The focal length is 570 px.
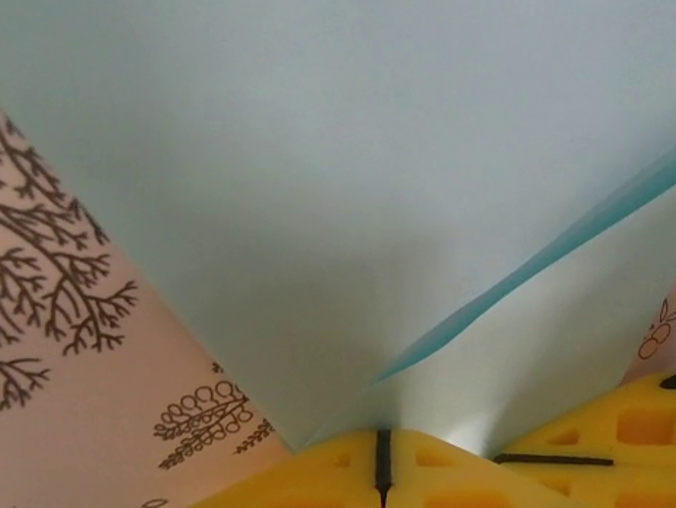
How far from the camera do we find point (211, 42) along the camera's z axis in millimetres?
61

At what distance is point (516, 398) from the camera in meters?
0.099

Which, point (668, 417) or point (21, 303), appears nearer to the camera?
point (21, 303)

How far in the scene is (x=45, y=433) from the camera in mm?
72

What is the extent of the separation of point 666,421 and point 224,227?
0.282ft

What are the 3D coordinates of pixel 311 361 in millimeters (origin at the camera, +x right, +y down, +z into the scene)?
(-4, 15, 82)

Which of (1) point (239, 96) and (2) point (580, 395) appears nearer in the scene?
(1) point (239, 96)

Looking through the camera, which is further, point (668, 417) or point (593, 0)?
point (668, 417)

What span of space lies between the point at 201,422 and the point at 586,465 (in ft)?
0.209

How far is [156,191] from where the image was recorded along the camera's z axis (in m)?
0.065

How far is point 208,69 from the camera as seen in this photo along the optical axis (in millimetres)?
62

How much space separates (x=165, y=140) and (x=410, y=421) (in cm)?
5.8

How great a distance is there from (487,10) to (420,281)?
38mm

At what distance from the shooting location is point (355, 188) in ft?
0.240

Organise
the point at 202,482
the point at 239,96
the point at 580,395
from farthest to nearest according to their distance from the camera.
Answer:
the point at 580,395
the point at 202,482
the point at 239,96

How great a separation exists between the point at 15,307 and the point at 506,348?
0.071 meters

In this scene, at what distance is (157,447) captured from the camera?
79 mm

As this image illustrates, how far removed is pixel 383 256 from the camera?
0.079m

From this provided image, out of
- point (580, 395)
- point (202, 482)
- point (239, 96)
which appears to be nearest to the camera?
point (239, 96)

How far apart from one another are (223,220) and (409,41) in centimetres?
3.1

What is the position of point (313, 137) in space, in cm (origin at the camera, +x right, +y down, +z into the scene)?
(-0.3, -1.4, 6.8)

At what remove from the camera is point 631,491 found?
0.086m

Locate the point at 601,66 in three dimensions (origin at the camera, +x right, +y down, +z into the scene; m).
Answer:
(0.038, -0.027, 0.079)
